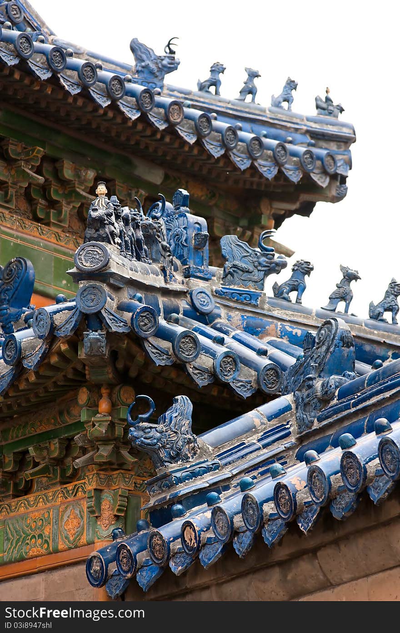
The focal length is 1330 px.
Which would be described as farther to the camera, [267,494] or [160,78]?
[160,78]

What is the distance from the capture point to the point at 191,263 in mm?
12891

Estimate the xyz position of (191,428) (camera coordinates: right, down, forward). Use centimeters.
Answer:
(-7, 93, 1109)

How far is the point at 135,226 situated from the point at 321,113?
23.5 ft

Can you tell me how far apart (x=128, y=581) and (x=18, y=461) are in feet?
9.37

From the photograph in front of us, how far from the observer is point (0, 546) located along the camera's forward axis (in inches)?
490

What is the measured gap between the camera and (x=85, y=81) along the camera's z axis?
48.0 feet

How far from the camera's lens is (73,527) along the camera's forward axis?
38.3 ft

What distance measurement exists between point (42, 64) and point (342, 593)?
7.87 metres

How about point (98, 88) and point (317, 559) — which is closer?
point (317, 559)

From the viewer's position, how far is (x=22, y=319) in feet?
42.3

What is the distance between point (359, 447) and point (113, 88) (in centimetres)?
792

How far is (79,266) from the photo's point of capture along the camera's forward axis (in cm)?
1092

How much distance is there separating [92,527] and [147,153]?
635cm

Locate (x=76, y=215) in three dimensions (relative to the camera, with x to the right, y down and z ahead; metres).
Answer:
(-1.54, -1.25, 16.53)

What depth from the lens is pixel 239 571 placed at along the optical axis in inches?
360

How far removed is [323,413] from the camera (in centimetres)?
995

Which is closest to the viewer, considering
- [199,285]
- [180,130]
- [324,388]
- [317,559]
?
[317,559]

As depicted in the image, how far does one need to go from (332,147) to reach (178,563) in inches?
399

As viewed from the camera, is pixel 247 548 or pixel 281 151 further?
pixel 281 151

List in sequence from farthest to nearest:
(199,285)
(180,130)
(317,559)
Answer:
1. (180,130)
2. (199,285)
3. (317,559)

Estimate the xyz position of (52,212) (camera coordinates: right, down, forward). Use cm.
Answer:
(-180, -127, 1627)

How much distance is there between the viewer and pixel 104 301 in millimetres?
10773
